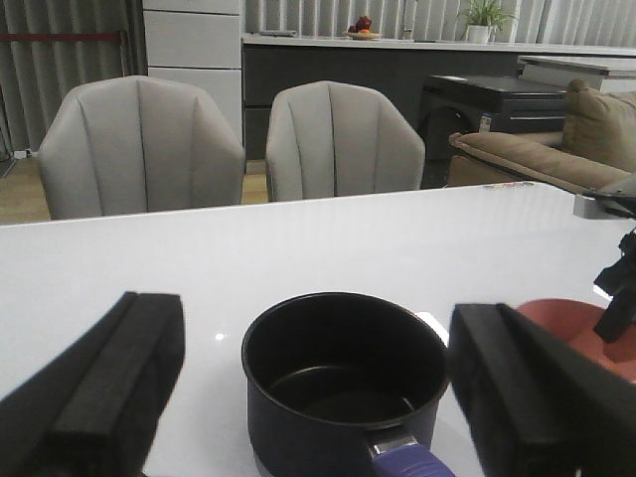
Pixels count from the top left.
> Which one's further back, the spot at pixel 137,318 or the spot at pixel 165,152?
spot at pixel 165,152
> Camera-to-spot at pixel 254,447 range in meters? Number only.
0.398
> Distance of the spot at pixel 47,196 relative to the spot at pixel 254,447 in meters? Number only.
0.955
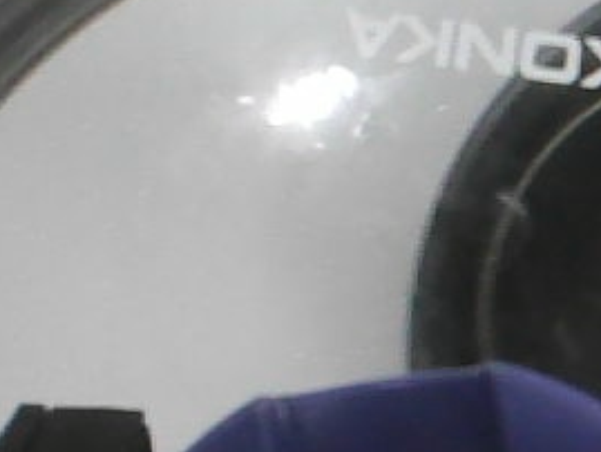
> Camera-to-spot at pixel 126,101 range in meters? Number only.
0.284
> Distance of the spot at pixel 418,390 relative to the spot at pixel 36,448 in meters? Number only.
0.035
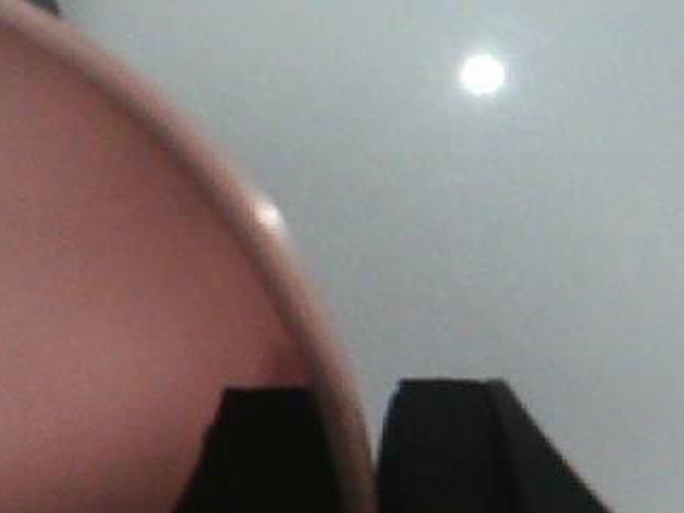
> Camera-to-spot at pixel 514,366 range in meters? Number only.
0.305
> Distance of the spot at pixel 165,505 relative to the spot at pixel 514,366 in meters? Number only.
0.173
